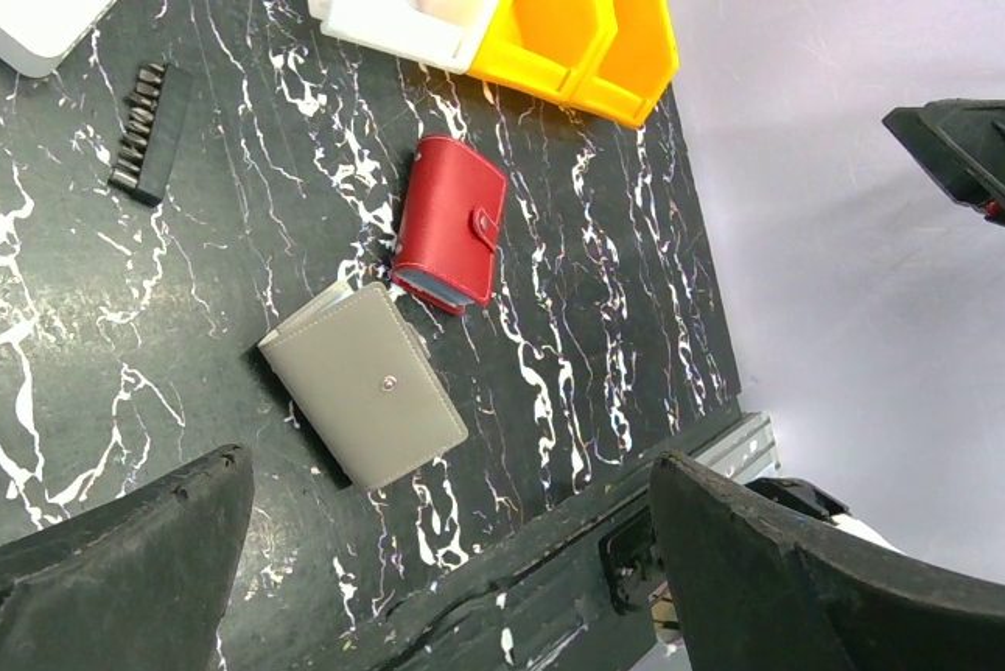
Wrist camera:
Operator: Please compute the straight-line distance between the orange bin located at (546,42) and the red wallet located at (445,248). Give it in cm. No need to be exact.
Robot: 25 cm
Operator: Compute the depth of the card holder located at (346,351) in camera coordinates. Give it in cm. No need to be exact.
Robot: 37 cm
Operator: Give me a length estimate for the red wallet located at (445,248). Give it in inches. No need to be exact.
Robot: 4 in
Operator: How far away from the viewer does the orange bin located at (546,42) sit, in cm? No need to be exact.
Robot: 56 cm
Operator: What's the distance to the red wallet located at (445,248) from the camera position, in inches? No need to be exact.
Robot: 17 in
